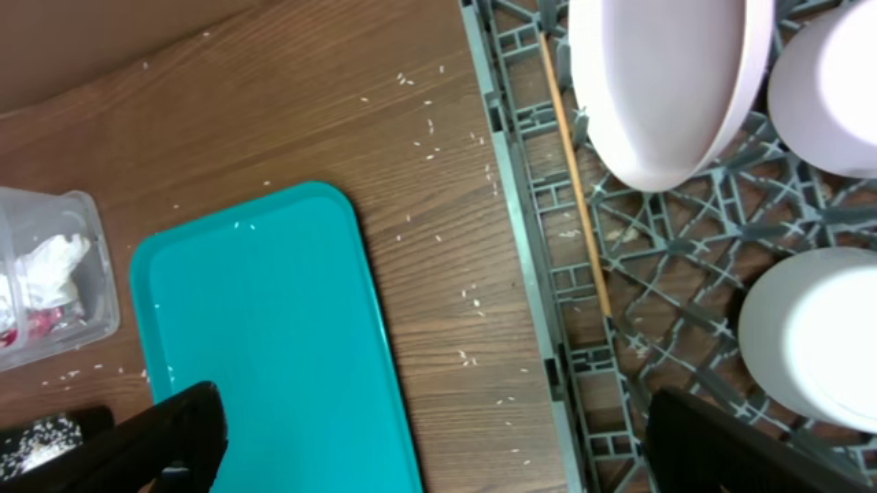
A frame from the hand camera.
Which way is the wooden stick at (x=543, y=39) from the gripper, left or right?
Right.
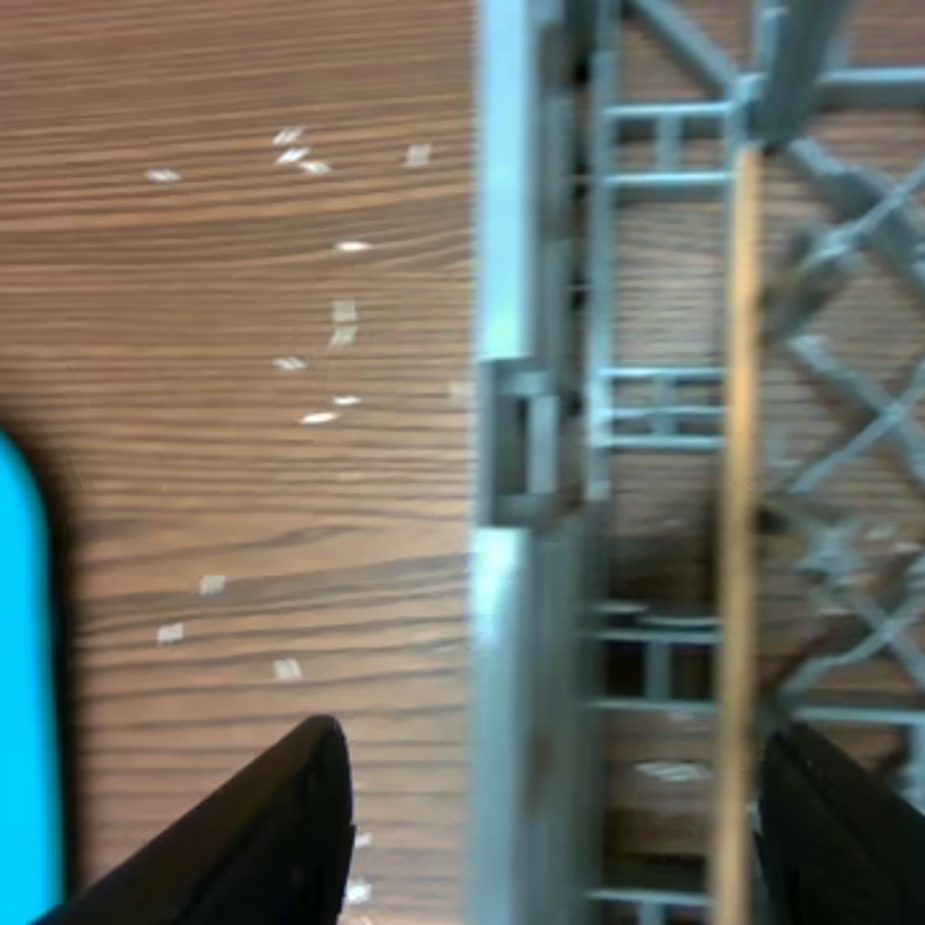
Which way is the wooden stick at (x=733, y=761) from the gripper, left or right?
Right.
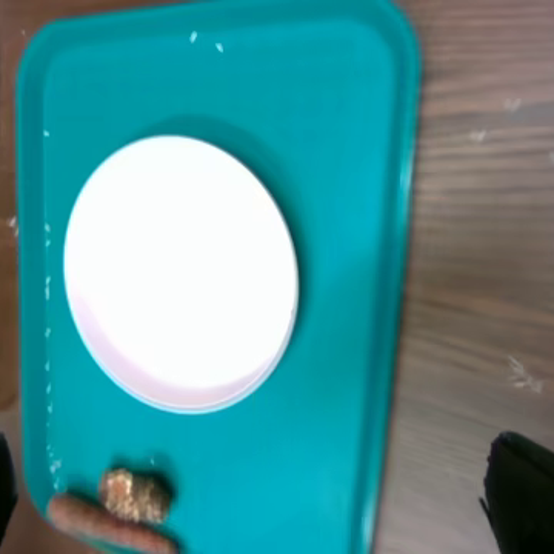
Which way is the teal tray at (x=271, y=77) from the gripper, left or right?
Right.
